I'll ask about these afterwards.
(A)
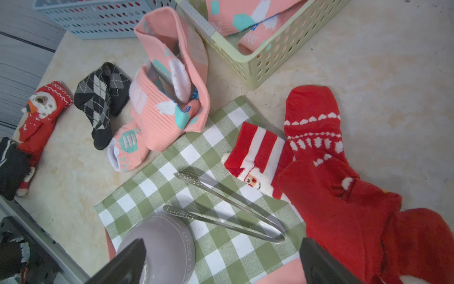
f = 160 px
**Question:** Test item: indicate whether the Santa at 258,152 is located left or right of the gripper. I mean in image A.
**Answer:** The Santa at 258,152 is positioned to the gripper's right.

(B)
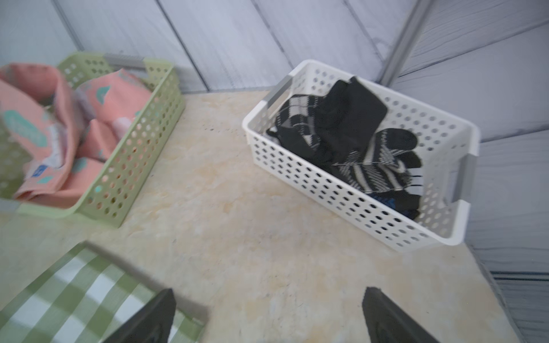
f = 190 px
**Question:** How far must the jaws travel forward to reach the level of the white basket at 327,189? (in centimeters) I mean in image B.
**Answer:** The gripper's remaining advance to be level with the white basket at 327,189 is 17.5 cm.

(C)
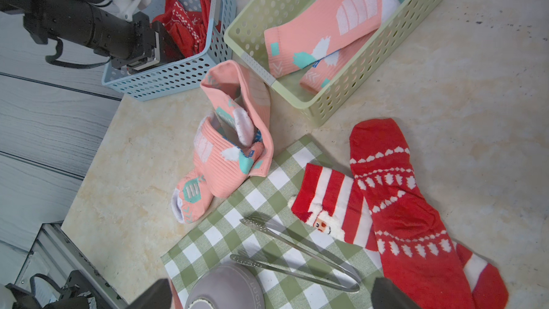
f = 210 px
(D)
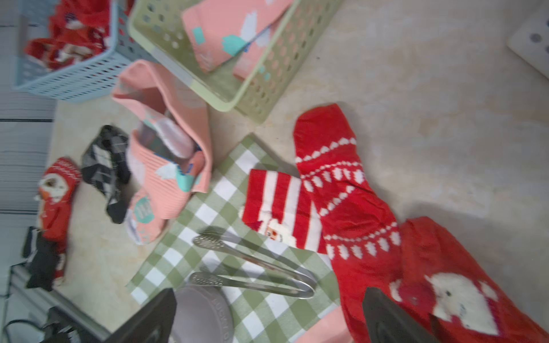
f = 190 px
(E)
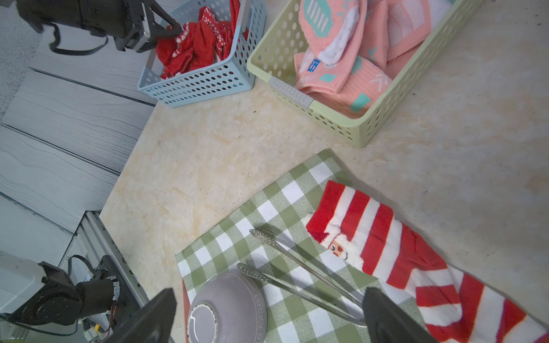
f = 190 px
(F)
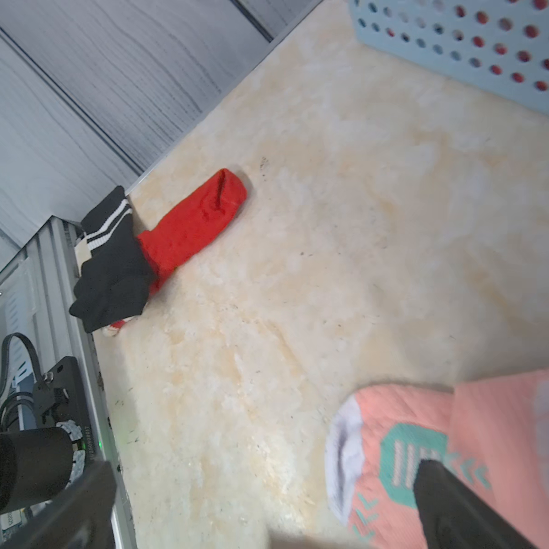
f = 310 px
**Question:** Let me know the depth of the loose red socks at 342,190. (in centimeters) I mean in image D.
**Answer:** The loose red socks at 342,190 appears at a camera distance of 21.9 cm.

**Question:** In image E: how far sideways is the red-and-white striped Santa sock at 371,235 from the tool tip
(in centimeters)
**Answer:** Relative to the jaws, the side-to-side position of the red-and-white striped Santa sock at 371,235 is 11.2 cm right.

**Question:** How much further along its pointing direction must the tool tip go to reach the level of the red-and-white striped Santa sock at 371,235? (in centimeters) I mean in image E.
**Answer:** Counting only the direction the gripper points, the red-and-white striped Santa sock at 371,235 is ahead of the jaw tips by 10.7 cm.

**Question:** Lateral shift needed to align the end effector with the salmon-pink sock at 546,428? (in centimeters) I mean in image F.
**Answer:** The off-center distance of the salmon-pink sock at 546,428 from the gripper centerline is 12.4 cm right.

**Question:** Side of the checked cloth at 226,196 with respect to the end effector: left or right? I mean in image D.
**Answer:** The side of the gripper that the checked cloth at 226,196 is on is the left.

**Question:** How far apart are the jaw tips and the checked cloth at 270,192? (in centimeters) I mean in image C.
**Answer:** The gap between the jaw tips and the checked cloth at 270,192 is about 21.7 cm.

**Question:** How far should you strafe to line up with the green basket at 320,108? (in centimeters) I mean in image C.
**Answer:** Measured sideways from the fingers, the position of the green basket at 320,108 is 6.1 cm right.

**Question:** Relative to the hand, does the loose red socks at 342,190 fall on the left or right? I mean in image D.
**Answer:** The side of the gripper that the loose red socks at 342,190 is on is the right.

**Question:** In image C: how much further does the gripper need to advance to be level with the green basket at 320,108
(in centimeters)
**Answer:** The along-axis distance from the fingertips to the green basket at 320,108 works out to 21.9 cm.

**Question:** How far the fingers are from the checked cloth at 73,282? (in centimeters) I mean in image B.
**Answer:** The distance from the fingertips to the checked cloth at 73,282 is 28.7 cm.

